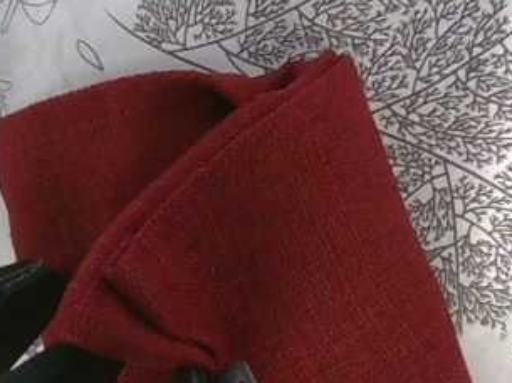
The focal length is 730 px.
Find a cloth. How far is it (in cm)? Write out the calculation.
Position in the image: (234, 256)
Edges: (123, 359), (418, 247)
Span in the image = √((418 − 123)² + (359 − 247)²) = 316 px
Actual span ≈ 6.5 cm
Distance = focal length × actual span ÷ span in the image = 730 × 6.5 ÷ 316 = 15.0 cm
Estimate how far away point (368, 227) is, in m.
0.147
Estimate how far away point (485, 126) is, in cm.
15.7
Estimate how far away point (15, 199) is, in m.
0.168
